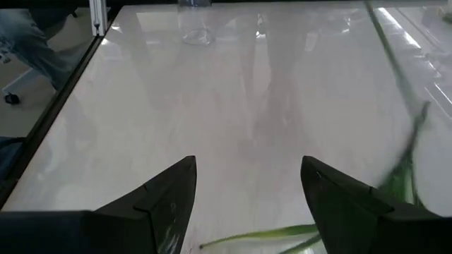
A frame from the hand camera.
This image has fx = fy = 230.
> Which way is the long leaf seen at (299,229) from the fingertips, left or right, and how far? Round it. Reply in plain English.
About 5 cm to the right.
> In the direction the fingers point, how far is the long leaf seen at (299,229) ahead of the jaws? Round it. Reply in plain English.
6 cm forward.
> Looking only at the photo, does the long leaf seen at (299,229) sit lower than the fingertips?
Yes.
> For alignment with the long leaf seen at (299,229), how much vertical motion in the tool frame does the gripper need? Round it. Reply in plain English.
I'd say 10 cm down.
